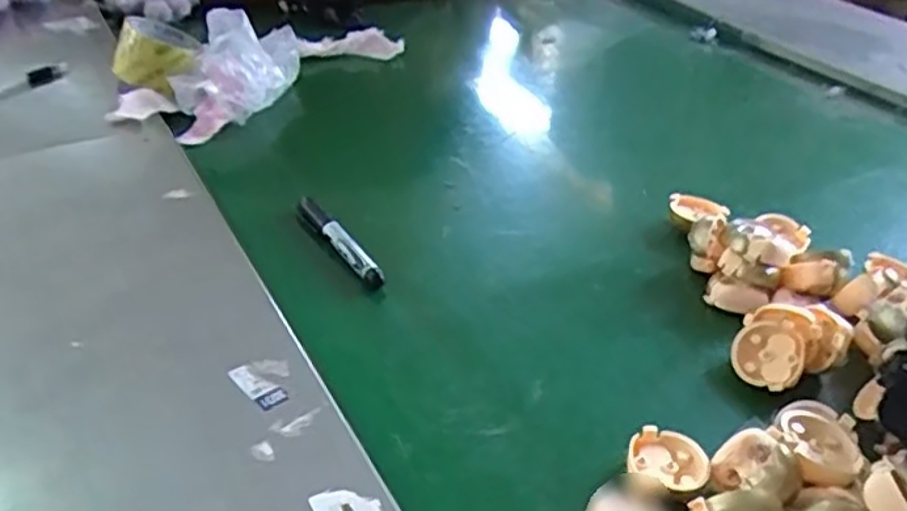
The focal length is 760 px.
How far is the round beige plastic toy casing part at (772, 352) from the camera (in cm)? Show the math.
Opposite edges: (729, 356), (805, 356)
True size parallel to the image plane ≈ 5.4 cm
Apparent size = 805 - 729 = 76 px
Distance from the camera = focal length × true size / apparent size = 760 × 5.4 / 76 = 54.0 cm
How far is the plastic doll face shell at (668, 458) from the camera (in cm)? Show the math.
Opposite edges: (629, 441), (710, 476)
True size parallel to the image plane ≈ 5.4 cm
Apparent size = √((710 - 629)² + (476 - 441)²) = 88 px
Distance from the camera = focal length × true size / apparent size = 760 × 5.4 / 88 = 46.6 cm
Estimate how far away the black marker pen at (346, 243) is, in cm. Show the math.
Opposite edges: (300, 199), (382, 286)
True size parallel to the image plane ≈ 10.1 cm
Apparent size = √((382 - 300)² + (286 - 199)²) = 120 px
Distance from the camera = focal length × true size / apparent size = 760 × 10.1 / 120 = 64.0 cm
